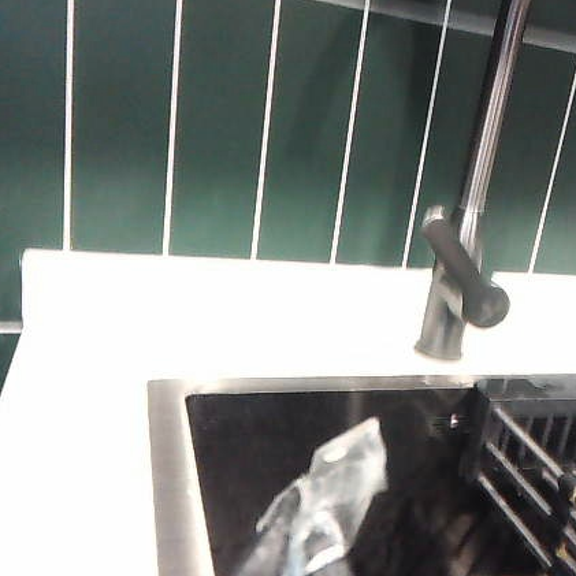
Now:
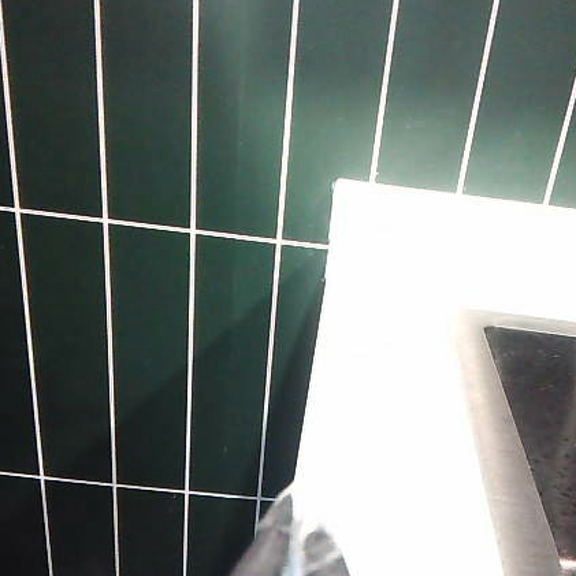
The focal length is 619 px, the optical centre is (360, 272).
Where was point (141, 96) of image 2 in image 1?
out of view
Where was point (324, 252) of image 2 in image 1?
[16, 337]
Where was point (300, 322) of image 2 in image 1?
out of view
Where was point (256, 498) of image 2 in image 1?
out of view
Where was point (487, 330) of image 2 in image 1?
[189, 399]
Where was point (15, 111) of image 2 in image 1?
out of view
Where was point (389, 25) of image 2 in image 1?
[63, 94]
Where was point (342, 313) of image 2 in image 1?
[21, 407]
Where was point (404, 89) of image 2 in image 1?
[89, 158]
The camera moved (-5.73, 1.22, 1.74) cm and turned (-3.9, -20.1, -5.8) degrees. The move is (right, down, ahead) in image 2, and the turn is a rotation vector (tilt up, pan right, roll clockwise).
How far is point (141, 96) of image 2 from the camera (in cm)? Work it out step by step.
In image 1: out of view, so can't triangulate
Depth ≈ 51.8 cm
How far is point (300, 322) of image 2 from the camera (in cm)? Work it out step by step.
In image 1: out of view, so can't triangulate
Depth ≈ 59.5 cm
